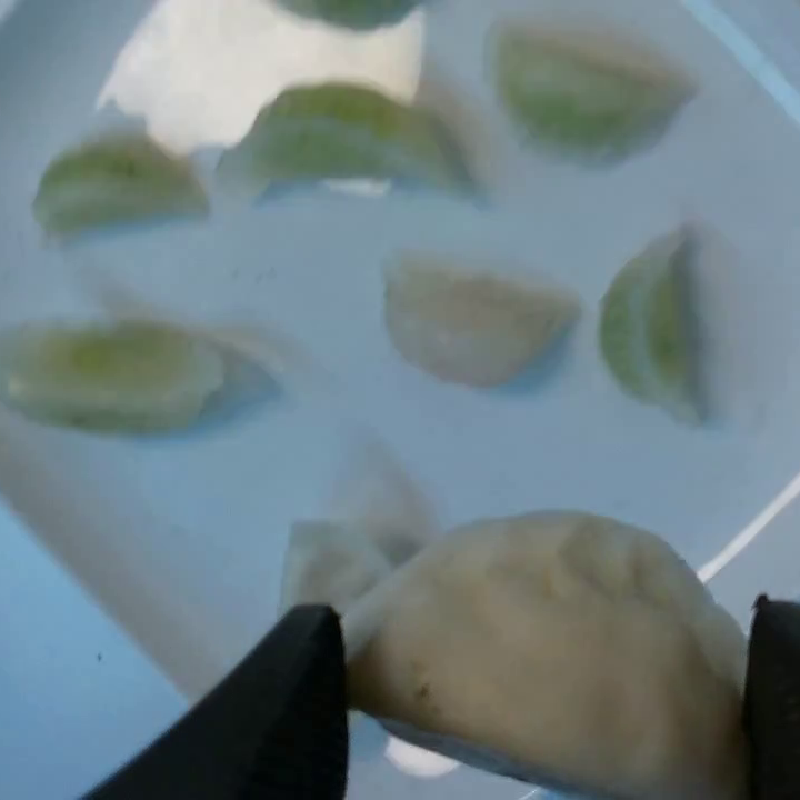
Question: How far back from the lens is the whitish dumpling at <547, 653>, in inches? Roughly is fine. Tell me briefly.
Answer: The whitish dumpling at <547, 653> appears at a camera distance of 4 inches.

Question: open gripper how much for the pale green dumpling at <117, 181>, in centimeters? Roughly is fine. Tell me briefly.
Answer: The breadth of the pale green dumpling at <117, 181> is about 2 centimeters.

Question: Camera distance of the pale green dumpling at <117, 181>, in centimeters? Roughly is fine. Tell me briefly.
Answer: The pale green dumpling at <117, 181> lies at roughly 26 centimeters from the camera.

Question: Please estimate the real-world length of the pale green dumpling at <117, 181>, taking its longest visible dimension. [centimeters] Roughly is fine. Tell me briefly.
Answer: In real life, the pale green dumpling at <117, 181> is about 4 centimeters long.

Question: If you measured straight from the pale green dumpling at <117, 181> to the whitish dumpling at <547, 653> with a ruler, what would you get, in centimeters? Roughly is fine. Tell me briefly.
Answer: The pale green dumpling at <117, 181> and the whitish dumpling at <547, 653> are 21 centimeters apart.

